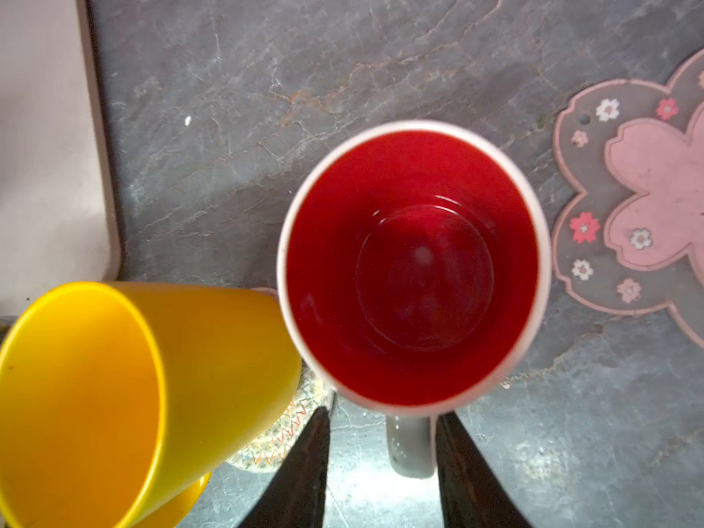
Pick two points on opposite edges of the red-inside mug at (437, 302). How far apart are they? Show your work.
Real size ≈ 8.2 cm
Edges: (296, 194), (516, 362)
Size in the image = √((516 - 296)² + (362 - 194)²) = 277 px
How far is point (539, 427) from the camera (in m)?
0.157
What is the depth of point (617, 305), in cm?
15.4
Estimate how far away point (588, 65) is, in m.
0.172
